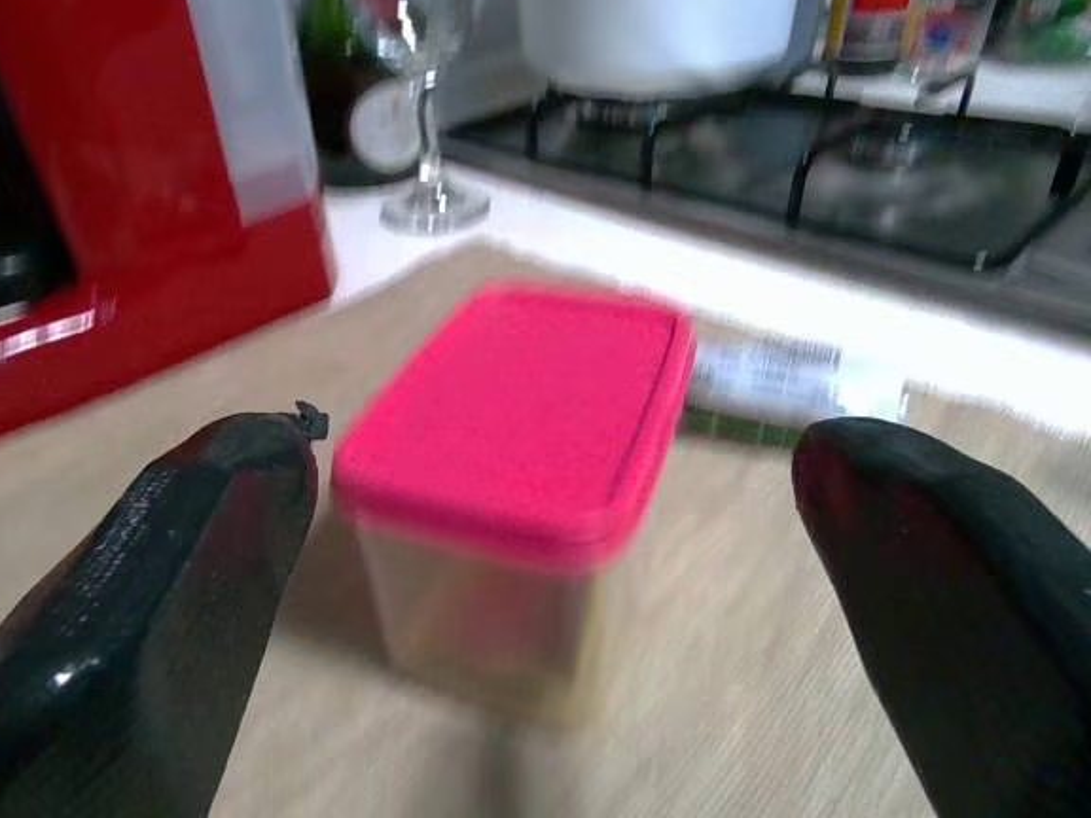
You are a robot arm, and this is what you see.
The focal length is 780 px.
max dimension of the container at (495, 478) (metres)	0.104
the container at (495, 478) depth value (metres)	0.153
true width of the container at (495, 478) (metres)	0.064
